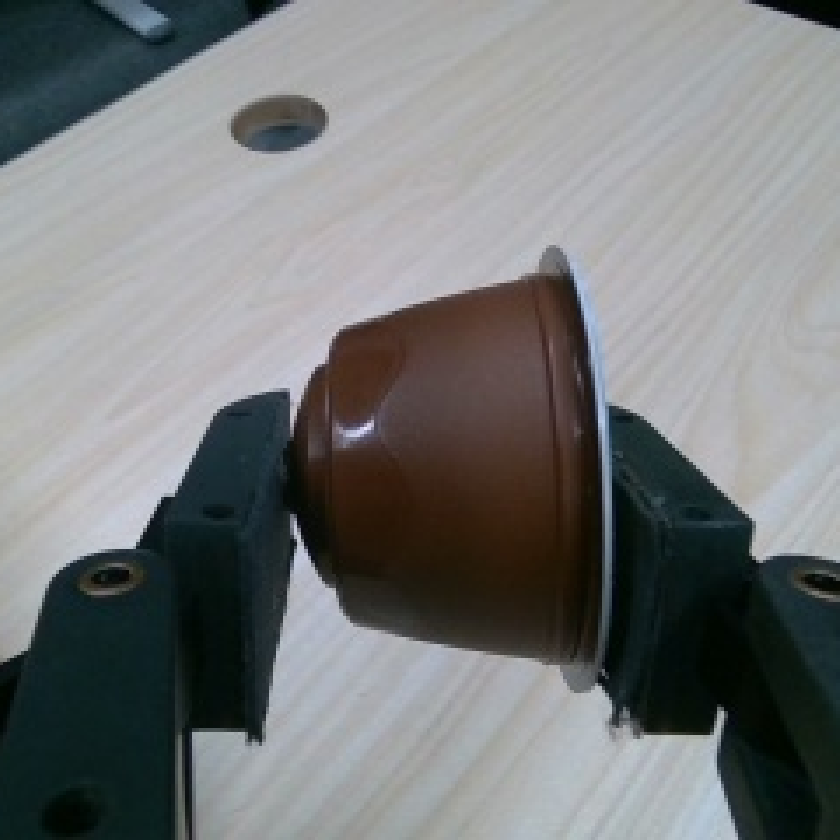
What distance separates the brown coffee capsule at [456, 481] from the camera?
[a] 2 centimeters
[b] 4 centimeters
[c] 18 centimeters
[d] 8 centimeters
d
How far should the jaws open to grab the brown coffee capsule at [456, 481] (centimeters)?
3 centimeters
